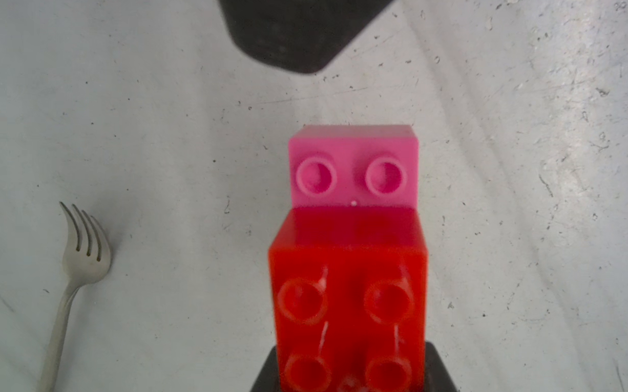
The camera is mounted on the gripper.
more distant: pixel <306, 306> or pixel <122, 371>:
pixel <122, 371>
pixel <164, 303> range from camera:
21 cm
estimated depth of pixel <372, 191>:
7 cm
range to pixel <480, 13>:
13 cm
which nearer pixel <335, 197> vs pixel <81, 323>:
pixel <335, 197>
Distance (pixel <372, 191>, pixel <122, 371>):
22 cm
